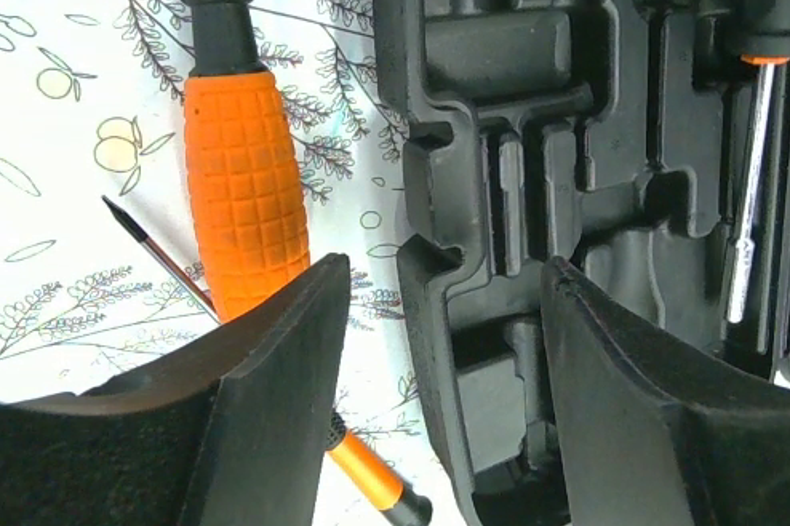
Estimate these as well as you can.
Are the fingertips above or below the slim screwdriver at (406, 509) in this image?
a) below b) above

b

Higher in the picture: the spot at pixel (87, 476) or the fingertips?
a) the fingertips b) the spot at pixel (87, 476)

a

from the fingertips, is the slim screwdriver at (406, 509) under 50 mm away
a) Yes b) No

b

